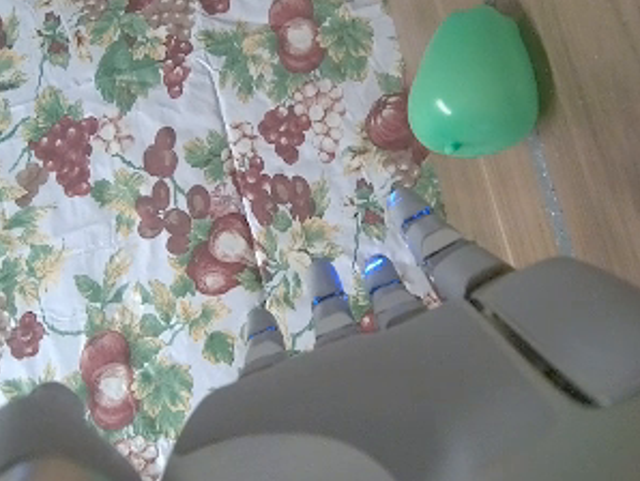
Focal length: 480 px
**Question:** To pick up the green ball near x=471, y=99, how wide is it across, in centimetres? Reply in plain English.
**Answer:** For the green ball near x=471, y=99, the width is 6.2 centimetres.

